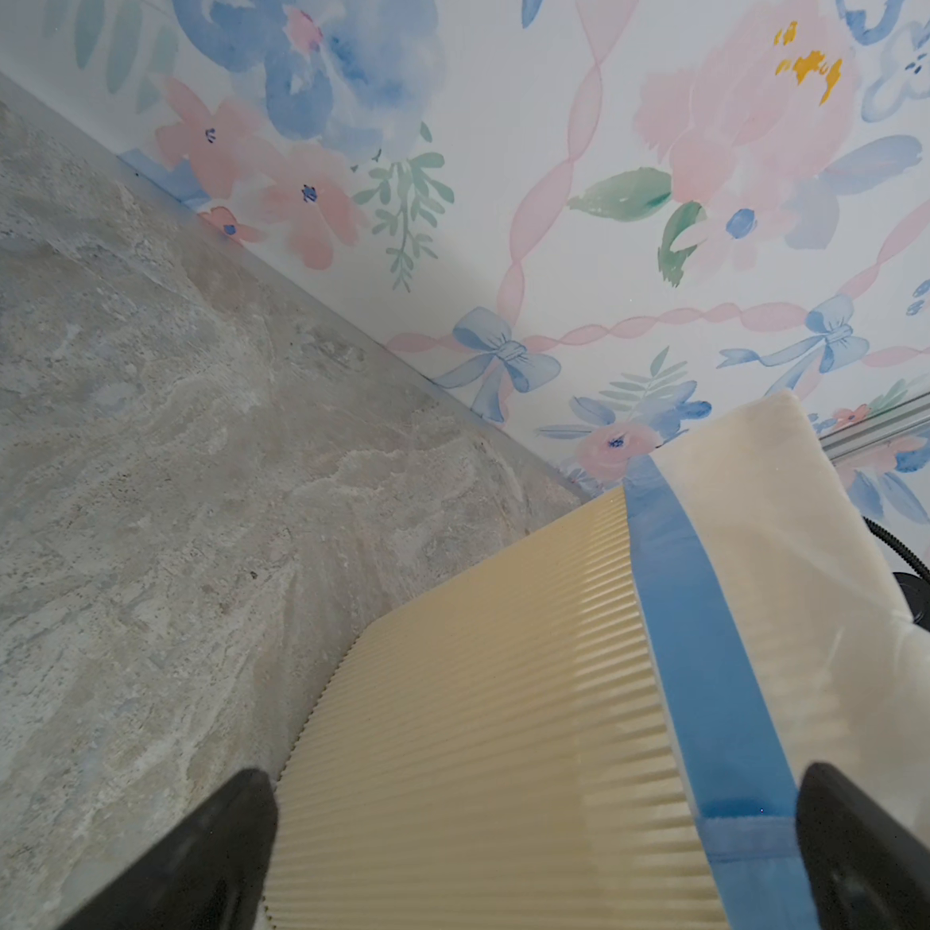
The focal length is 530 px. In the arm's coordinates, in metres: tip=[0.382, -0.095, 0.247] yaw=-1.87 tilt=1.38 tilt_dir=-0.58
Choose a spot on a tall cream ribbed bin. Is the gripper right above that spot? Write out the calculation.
Tall cream ribbed bin: pixel (486, 702)
Spot straight below the gripper: (19, 913)
Error right in the image: about 0.080 m
Error up in the image: about 0.063 m
Image right, in the arm's axes = (cos(yaw), sin(yaw)) = (cos(-1.87), sin(-1.87)) = (-0.295, -0.956)
Image up, in the arm's axes = (-sin(yaw), cos(yaw)) = (0.956, -0.295)
Move = error right * image right + error up * image up = 0.080 * (-0.295, -0.956) + 0.063 * (0.956, -0.295) = (0.037, -0.095) m
Target = tip + move = (0.382, -0.095) + (0.037, -0.095) = (0.419, -0.190) m
Length of the move = sqrt(0.037^2 + (-0.095)^2) = 0.102 m
Lined up (within 0.02 m)? 0.102 >= 0.02, so no
